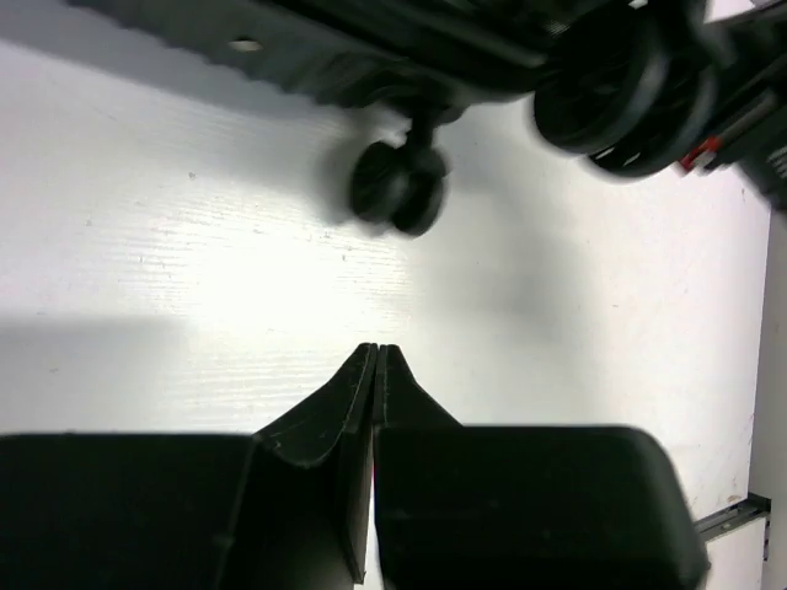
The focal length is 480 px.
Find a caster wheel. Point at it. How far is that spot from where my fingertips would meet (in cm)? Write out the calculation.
Where the fingertips would meet: pixel (377, 354), depth ≈ 14.9 cm
Caster wheel: pixel (381, 177), depth ≈ 28.3 cm
Ahead = object depth - fingertip depth = 28.3 - 14.9 = 13.4 cm
Right of the fingertips ≈ -0.3 cm
Down from the fingertips ≈ -8.9 cm
Distance = √(ahead² + right² + down²) = √(13.4² + (-0.3)² + (-8.9)²) = 16.1 cm
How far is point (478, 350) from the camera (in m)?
0.379
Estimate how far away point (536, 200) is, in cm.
40.7
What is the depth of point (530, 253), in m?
0.406
